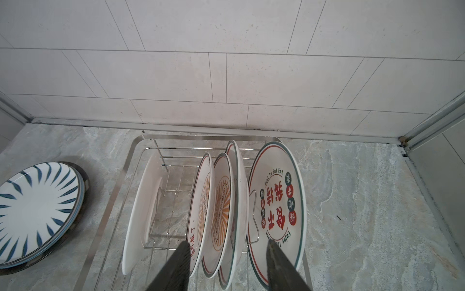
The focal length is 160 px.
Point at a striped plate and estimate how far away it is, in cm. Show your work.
Pixel: (35, 206)
Endpoints: (44, 162), (44, 257)
Size in the image = 257 - 162 = 95 px
True size: about 21.0 cm
Distance from the camera = focal length * true size / size in the image = 160 * 21.0 / 95 = 35.4 cm
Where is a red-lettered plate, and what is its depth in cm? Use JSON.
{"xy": [276, 201], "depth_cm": 25.9}
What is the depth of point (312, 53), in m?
0.324
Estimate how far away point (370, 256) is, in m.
0.321
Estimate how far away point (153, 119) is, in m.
0.518
